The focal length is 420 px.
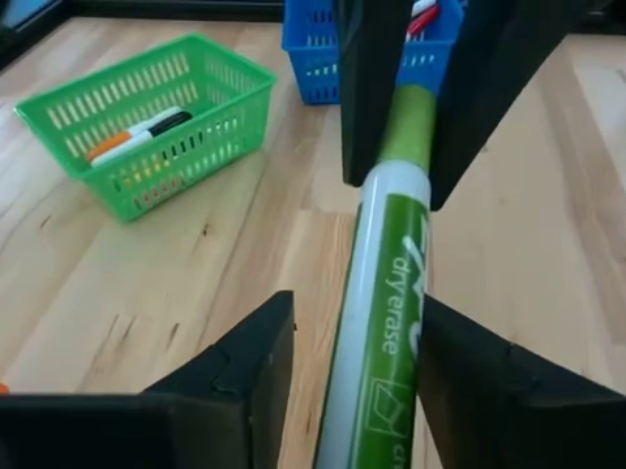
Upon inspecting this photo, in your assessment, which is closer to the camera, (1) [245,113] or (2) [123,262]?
(2) [123,262]

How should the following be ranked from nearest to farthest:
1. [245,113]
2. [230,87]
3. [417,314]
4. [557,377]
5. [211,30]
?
[557,377] → [417,314] → [245,113] → [230,87] → [211,30]

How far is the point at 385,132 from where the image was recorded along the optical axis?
10.4 centimetres

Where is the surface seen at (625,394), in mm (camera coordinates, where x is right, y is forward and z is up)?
(151, 201, -77)

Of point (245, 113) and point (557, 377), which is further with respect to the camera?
point (245, 113)

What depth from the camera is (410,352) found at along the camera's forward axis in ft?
0.26

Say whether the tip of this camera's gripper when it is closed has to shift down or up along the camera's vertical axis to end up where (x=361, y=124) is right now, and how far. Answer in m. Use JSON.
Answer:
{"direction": "up", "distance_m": 0.046}

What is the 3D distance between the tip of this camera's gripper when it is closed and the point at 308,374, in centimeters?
11.8

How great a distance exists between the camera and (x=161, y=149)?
10.54 inches

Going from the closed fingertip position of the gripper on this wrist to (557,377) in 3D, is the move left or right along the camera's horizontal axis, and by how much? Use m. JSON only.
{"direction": "right", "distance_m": 0.027}

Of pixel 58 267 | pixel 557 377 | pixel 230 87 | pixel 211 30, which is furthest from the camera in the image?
pixel 211 30

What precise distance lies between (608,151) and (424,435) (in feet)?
0.86

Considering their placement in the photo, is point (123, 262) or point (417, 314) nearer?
point (417, 314)

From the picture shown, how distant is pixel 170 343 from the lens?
23.0 centimetres

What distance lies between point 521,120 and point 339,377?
1.116 feet

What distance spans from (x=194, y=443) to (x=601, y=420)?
42mm

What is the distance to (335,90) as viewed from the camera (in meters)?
0.36

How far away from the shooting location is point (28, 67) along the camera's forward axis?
1.473ft

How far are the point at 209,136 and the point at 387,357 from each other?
24.8 cm

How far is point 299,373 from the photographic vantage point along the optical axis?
216mm

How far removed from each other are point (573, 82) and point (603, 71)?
40 millimetres

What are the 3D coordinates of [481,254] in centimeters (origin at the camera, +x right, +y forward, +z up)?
(10.4, 26.0, -1.2)

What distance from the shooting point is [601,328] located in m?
0.22

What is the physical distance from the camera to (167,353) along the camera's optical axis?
0.23m

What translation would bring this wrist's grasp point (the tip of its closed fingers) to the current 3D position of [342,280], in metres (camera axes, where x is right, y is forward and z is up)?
(0.007, 0.142, -0.007)

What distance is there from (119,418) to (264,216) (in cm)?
25.6

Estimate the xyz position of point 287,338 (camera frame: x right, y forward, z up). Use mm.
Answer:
(-5, 89, -22)
